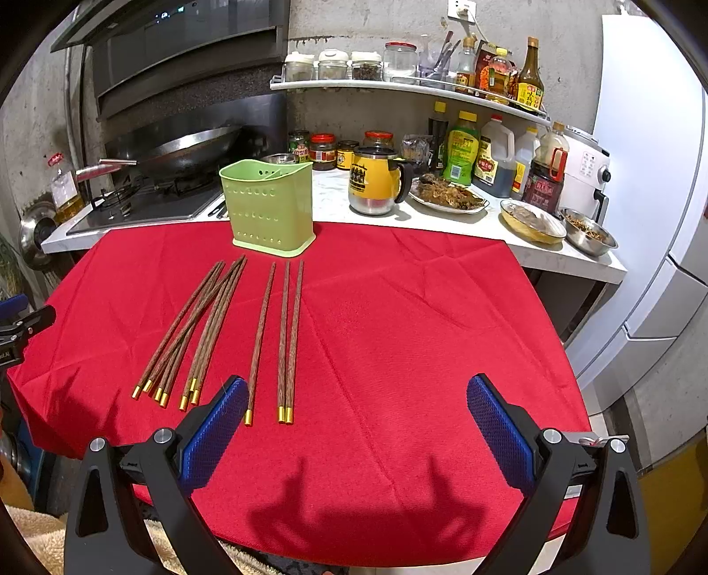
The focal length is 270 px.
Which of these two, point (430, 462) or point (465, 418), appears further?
point (465, 418)

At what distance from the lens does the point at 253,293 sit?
1.165 ft

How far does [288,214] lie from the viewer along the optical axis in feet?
1.221

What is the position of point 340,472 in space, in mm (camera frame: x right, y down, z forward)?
(-15, 144, 199)

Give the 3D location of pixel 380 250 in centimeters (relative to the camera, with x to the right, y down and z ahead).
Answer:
(3.8, -8.5, 43.9)

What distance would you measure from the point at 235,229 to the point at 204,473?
0.429m

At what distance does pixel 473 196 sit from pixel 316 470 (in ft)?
2.230

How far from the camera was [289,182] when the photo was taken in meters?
0.339

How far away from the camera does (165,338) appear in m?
0.281

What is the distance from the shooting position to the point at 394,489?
189 millimetres

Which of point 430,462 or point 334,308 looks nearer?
point 430,462

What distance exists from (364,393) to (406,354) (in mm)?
67

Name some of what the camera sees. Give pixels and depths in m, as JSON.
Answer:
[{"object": "chopsticks", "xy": [213, 319], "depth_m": 0.308}, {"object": "holder", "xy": [270, 208], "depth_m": 0.366}, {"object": "single stick", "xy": [259, 336], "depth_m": 0.297}, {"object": "mug", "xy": [372, 177], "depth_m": 0.474}, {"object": "cloth", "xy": [421, 332], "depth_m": 0.317}]

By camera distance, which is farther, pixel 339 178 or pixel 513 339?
pixel 339 178

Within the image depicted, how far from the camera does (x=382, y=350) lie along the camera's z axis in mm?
296

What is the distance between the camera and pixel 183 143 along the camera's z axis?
2.219 ft

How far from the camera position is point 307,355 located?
288mm

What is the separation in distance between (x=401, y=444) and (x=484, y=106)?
2.937 feet
